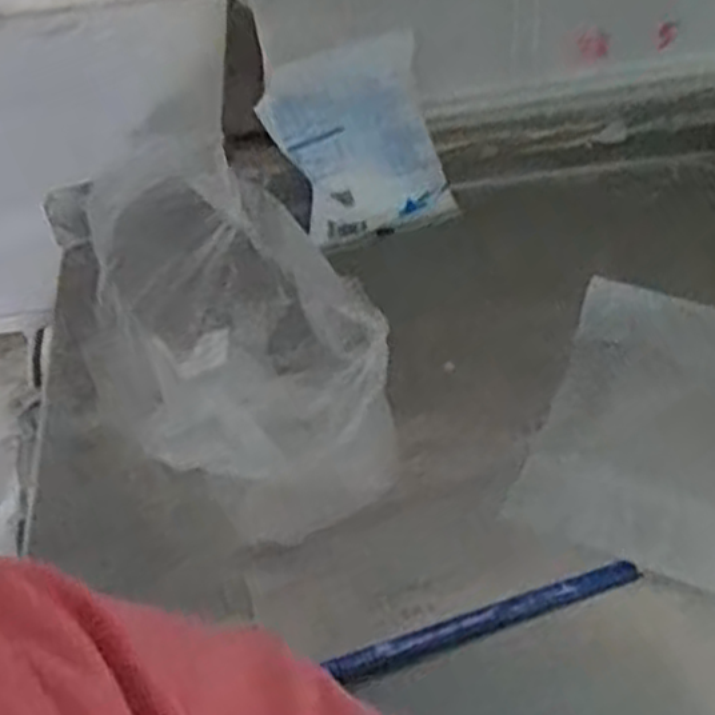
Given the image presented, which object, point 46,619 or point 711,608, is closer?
point 46,619

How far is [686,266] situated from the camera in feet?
2.48

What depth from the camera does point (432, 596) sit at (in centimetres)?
59.9

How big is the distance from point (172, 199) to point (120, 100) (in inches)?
22.74

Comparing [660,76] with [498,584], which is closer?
[498,584]

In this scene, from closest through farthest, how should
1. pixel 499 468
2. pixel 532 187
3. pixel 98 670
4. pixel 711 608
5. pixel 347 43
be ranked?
1. pixel 98 670
2. pixel 711 608
3. pixel 499 468
4. pixel 347 43
5. pixel 532 187

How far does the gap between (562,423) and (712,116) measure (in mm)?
312

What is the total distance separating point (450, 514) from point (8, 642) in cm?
40.6

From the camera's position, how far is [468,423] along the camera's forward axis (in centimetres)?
67.5

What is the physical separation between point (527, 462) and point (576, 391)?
0.07 meters

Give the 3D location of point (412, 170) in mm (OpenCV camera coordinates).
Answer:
(43, -144, 782)

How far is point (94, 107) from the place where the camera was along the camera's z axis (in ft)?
4.08

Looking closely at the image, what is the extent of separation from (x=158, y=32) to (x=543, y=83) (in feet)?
1.86

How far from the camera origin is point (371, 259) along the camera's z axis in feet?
2.65

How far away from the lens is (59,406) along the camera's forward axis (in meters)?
0.75

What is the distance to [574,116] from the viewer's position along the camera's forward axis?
2.632 feet

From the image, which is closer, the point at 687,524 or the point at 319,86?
the point at 687,524

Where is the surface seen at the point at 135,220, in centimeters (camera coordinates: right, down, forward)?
(-15.7, -9.7, 72.5)

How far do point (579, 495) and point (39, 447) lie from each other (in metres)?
0.38

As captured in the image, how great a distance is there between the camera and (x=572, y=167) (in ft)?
2.72

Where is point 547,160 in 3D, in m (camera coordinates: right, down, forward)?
(0.155, -0.160, 0.824)

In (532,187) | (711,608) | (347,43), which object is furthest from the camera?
(532,187)

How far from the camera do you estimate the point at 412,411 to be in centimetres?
67.6
